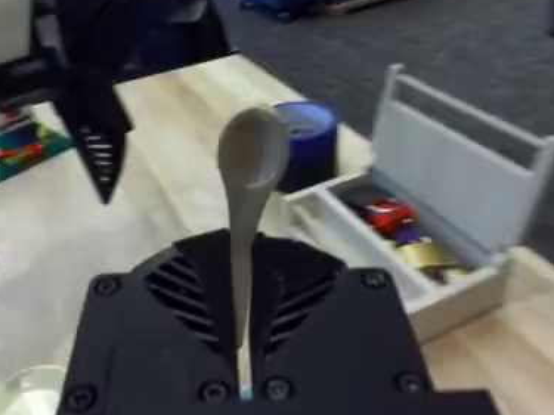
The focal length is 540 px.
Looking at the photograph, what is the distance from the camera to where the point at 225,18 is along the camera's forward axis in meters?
3.980

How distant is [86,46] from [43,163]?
1125 mm

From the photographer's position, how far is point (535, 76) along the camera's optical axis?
9.331 ft

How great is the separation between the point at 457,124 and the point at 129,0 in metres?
1.432

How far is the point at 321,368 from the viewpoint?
11.8 centimetres

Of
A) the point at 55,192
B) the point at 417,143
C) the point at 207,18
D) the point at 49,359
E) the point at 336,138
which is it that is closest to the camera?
the point at 49,359

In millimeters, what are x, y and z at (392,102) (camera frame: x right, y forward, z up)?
(111, 531, 102)

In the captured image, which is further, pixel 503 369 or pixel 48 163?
pixel 48 163

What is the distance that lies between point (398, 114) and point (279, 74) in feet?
8.556

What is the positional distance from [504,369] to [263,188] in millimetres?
328

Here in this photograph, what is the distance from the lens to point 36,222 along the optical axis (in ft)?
1.983

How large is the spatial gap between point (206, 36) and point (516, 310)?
135.3 centimetres

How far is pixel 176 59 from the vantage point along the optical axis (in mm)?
1585

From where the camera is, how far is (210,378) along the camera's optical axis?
11.2 cm

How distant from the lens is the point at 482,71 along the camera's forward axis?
2.916 m

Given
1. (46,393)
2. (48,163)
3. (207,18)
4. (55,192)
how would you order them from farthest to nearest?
(207,18) > (48,163) > (55,192) > (46,393)

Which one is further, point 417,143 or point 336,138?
point 336,138

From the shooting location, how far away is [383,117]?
54.5cm

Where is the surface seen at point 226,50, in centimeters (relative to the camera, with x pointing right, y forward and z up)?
(-16.6, 175.1, 51.5)

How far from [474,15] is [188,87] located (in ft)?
10.802

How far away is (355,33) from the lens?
3.538 m

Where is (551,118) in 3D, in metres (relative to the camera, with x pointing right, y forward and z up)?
(1.204, 2.463, 0.393)

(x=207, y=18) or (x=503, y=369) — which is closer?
(x=503, y=369)
